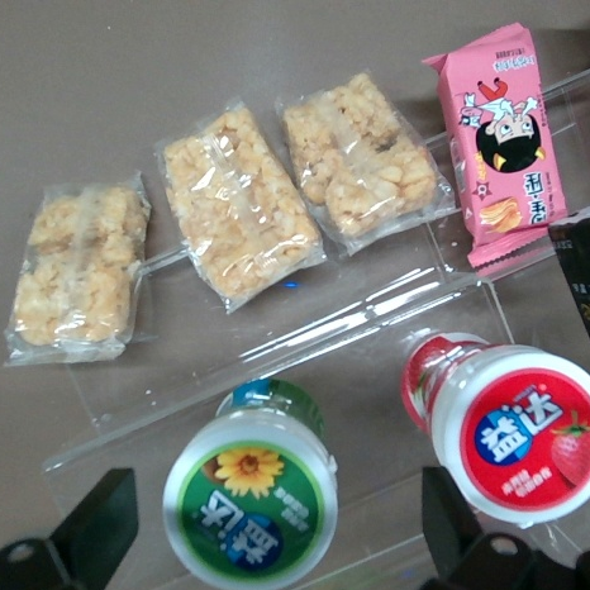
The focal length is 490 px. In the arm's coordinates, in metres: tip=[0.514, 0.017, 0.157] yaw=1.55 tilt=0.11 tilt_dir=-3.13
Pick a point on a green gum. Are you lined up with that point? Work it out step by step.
Green gum: pixel (251, 500)
Going straight down, the gripper lands at: (284, 472)
Gap right in the image ~ -0.010 m
Gap up in the image ~ -0.007 m
Image right, in the arm's axes = (cos(yaw), sin(yaw)) = (cos(1.55), sin(1.55)) = (0.021, 1.000)
Image up, in the arm's axes = (-sin(yaw), cos(yaw)) = (-1.000, 0.021)
Move = gap right * image right + gap up * image up = -0.010 * (0.021, 1.000) + (-0.007) * (-1.000, 0.021) = (0.007, -0.010) m
New position = tip + move = (0.514, 0.017) + (0.007, -0.010) = (0.521, 0.007) m
Distance to move = sqrt(0.007**2 + (-0.010)**2) = 0.012 m
Lined up (within 0.02 m)? 0.012 < 0.02, so yes
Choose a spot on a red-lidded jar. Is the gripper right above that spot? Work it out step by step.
Red-lidded jar: pixel (523, 438)
Going straight down, the gripper lands at: (284, 472)
Gap right in the image ~ 0.075 m
Gap up in the image ~ 0.010 m
Image right, in the arm's axes = (cos(yaw), sin(yaw)) = (cos(1.55), sin(1.55)) = (0.021, 1.000)
Image up, in the arm's axes = (-sin(yaw), cos(yaw)) = (-1.000, 0.021)
Move = gap right * image right + gap up * image up = 0.075 * (0.021, 1.000) + 0.010 * (-1.000, 0.021) = (-0.008, 0.075) m
New position = tip + move = (0.514, 0.017) + (-0.008, 0.075) = (0.506, 0.092) m
Distance to move = sqrt((-0.008)**2 + 0.075**2) = 0.075 m
Lined up (within 0.02 m)? 0.075 >= 0.02, so no
